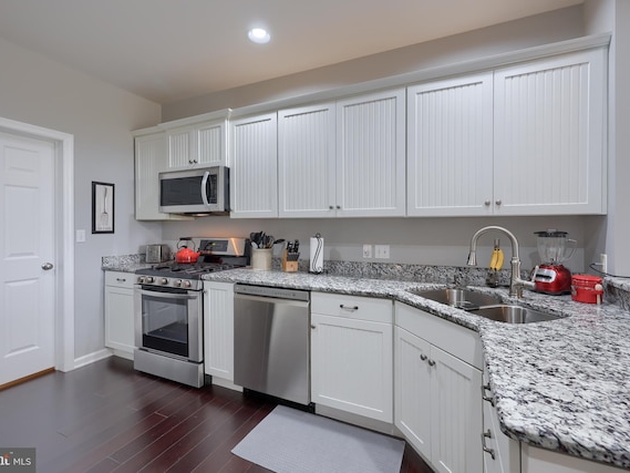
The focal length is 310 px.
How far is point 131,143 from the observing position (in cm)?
344

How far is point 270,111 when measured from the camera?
106 inches

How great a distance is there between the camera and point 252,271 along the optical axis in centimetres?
278

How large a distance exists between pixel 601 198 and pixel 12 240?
4249mm

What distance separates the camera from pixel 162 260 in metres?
3.46

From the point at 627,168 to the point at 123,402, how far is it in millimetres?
3564

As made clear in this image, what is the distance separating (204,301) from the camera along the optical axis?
2.57m

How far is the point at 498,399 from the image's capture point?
0.71 m

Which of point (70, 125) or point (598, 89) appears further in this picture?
point (70, 125)

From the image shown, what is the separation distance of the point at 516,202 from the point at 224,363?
2.40 metres

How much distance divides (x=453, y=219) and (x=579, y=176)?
0.77 metres

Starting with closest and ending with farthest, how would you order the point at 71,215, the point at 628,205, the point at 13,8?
the point at 628,205 < the point at 13,8 < the point at 71,215

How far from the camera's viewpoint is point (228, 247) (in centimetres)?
319

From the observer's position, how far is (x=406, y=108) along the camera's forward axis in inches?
86.6

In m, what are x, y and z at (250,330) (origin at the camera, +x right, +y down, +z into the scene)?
(-0.49, 0.71, 2.35)

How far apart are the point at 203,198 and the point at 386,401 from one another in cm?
223

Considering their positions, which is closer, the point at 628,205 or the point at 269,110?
the point at 628,205

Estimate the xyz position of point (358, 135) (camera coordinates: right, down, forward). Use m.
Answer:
(0.33, -0.77, 2.37)

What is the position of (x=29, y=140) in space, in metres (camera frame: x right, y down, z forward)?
(-2.50, -0.84, 2.71)

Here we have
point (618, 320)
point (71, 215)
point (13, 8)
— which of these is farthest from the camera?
point (71, 215)

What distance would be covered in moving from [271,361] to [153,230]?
235cm

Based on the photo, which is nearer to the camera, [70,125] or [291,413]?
[291,413]

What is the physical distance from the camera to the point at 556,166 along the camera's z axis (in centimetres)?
183
